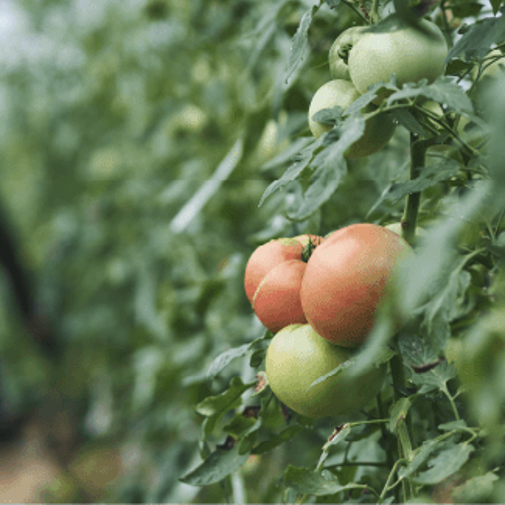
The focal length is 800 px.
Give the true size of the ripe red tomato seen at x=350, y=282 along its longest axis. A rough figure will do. around 8 cm
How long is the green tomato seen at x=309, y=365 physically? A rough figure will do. around 8 cm
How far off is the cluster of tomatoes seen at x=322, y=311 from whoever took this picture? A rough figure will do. around 52 cm
